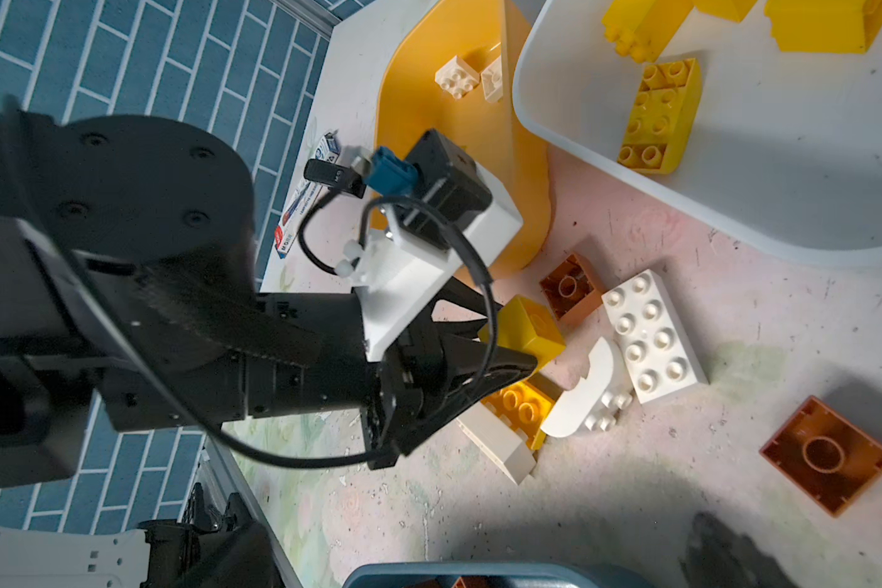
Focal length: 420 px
To move the white tub at (864, 159) away from the middle of the image, do I slide it right or left?
Options: left | right
right
I want a half-size crop that excludes the small white brick at (651, 337). Which half do I discard, right or left?
Options: right | left
right
